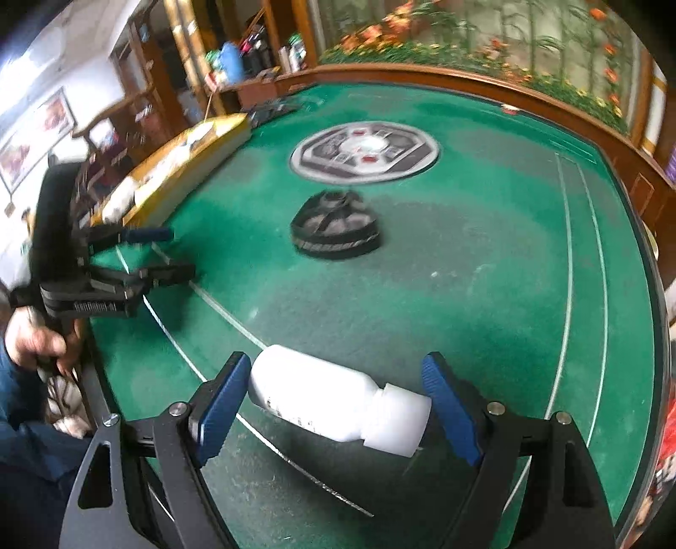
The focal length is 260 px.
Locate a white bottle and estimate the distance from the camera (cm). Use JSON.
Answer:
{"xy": [338, 399], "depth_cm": 9.5}

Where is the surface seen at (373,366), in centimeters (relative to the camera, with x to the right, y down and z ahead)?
(2.1, 4.7, 14.1)

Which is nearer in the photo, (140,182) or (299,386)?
(299,386)

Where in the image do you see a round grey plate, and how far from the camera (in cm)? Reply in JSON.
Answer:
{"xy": [366, 152], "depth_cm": 28.8}

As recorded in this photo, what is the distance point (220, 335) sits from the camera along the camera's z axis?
0.167 m

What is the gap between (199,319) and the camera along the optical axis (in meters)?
0.178

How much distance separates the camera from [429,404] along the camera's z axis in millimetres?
93

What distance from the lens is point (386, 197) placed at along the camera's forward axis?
23.0 centimetres

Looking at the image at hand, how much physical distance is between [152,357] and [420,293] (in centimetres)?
20.8

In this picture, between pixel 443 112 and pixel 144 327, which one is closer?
pixel 144 327

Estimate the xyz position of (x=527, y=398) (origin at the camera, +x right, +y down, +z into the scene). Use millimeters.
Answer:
(111, 66, 111)

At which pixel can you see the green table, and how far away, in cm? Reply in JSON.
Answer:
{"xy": [486, 262], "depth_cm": 17.1}

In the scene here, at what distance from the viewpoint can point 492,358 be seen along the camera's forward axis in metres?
0.130

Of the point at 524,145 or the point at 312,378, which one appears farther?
the point at 524,145

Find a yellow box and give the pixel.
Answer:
(178, 165)

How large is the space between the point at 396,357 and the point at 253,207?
0.205 metres

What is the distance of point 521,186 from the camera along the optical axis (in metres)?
0.220

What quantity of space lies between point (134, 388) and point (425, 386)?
20.8cm

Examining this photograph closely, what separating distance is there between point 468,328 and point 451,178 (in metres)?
0.172

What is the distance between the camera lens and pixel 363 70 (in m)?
1.021

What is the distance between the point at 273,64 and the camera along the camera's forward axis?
4.056 ft
